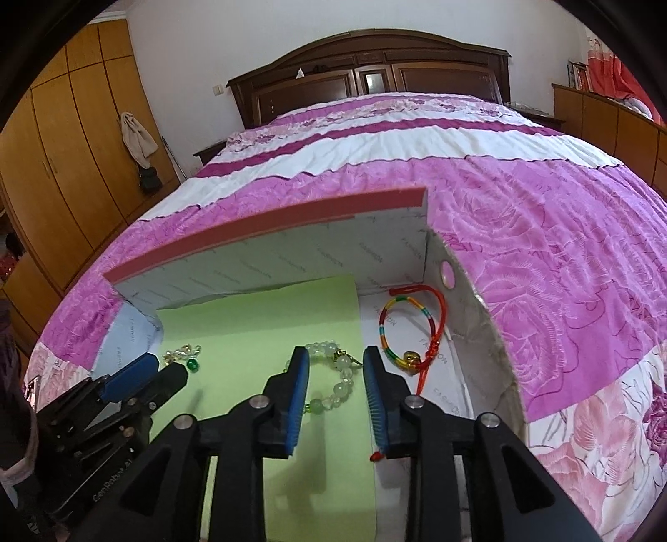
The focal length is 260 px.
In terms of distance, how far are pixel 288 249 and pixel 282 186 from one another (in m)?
0.286

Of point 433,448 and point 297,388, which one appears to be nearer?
point 433,448

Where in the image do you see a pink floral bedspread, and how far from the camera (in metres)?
(542, 234), 0.180 metres

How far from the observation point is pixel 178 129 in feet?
5.274

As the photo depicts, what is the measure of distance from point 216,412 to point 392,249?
160 millimetres

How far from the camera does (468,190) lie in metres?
0.263

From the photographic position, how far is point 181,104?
56.33 inches

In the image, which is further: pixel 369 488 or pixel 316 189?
pixel 316 189

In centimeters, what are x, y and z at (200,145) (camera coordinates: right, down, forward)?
(-116.1, -125.7, 174.2)

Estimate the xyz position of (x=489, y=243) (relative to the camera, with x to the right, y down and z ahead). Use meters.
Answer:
(0.135, -0.041, 0.191)

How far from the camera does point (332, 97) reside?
134.1cm

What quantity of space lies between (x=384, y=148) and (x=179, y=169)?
227.9 centimetres

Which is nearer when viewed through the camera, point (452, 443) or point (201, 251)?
point (452, 443)

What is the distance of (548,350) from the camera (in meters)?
0.116

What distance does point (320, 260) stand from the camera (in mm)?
165

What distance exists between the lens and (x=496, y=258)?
17.8cm

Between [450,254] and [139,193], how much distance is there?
2303 millimetres

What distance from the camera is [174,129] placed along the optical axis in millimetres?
1607
